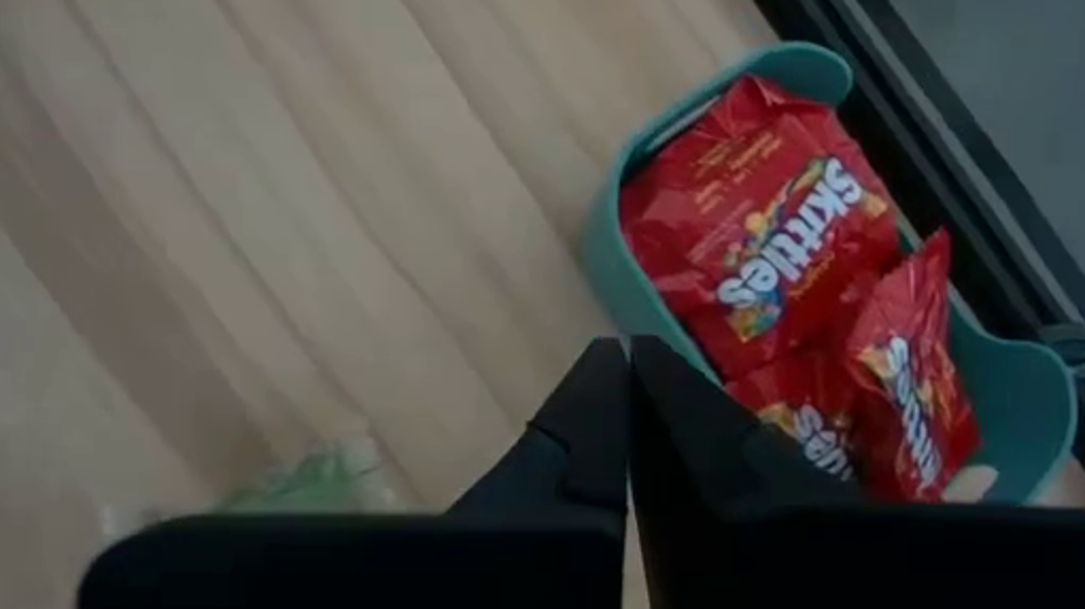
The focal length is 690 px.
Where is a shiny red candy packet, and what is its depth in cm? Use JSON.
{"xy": [759, 230], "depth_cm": 20.4}
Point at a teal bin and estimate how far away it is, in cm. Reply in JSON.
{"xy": [1018, 380], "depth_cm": 22.6}
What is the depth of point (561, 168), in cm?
25.0
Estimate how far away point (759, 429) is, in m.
0.072
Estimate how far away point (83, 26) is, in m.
0.218
